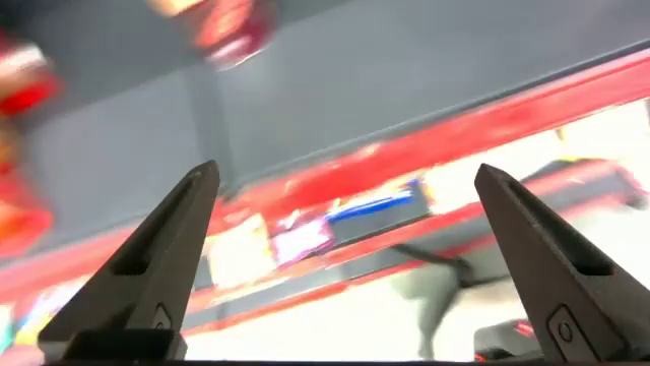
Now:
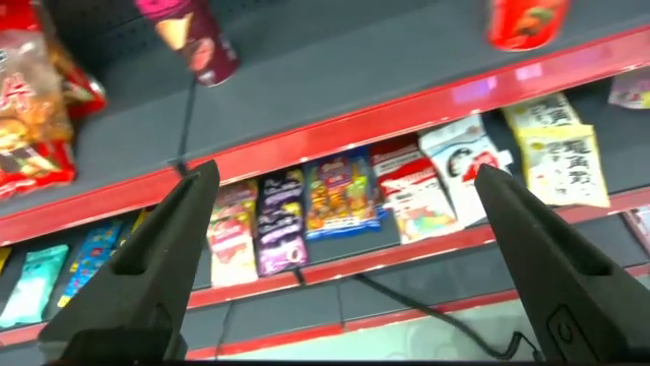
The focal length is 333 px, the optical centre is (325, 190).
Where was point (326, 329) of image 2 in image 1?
[329, 289]
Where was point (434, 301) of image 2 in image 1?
[434, 247]
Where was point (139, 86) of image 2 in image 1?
[90, 62]
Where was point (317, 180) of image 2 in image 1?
hidden
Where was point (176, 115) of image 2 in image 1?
[182, 117]
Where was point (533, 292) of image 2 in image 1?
on the gripper
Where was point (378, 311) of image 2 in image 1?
[380, 264]
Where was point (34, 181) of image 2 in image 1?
out of view
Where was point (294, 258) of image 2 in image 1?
[314, 244]
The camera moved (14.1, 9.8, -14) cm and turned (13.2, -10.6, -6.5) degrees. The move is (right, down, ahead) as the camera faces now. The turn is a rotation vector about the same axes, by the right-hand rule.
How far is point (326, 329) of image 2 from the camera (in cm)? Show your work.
In image 1: (329, 289)
Lens distortion: small
With the camera's turn undone = (329, 289) rotated by (-13.2, 10.6, 6.5) degrees = (378, 387)
Shift in y = 387 - 329 = 58 px
Pixels from centre = 387 - 190 = 197 px
Depth = (focal length × move down - pixels from centre × move ahead) / shift = (333 × 9.8 - 197 × (-14)) / 58 = (3263.4 - (-2758)) / 58 = 6021.4 / 58 = 103.8 cm
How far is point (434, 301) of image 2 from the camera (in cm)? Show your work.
In image 1: (434, 247)
Lens distortion: small
With the camera's turn undone = (434, 247) rotated by (-13.2, 10.6, 6.5) degrees = (506, 358)
Shift in x = 506 - 434 = 72 px
Pixels from centre = 506 - 325 = 181 px
Depth = (focal length × move right - pixels from centre × move ahead) / shift = (333 × 14.1 - 181 × (-14)) / 72 = (4695.3 - (-2534)) / 72 = 7229.3 / 72 = 100.4 cm
